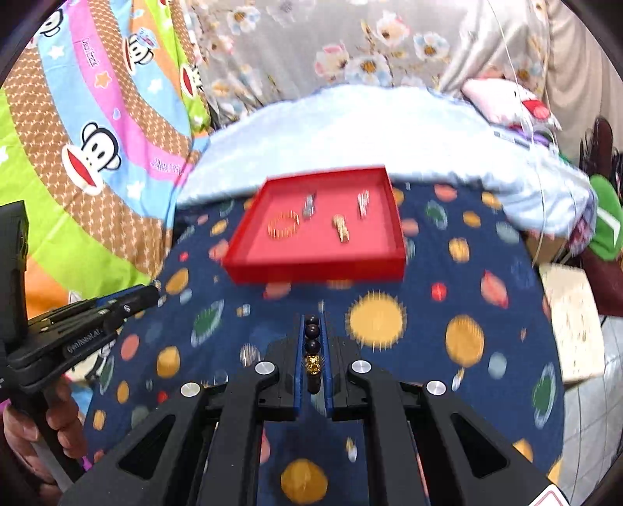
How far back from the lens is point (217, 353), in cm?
27.9 centimetres
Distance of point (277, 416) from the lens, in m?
0.067 metres
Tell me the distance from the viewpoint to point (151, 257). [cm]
47.8 centimetres
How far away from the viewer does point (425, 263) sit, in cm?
30.7 centimetres
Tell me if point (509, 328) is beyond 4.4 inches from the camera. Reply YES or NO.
YES
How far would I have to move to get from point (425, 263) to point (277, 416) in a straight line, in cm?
29.7 centimetres
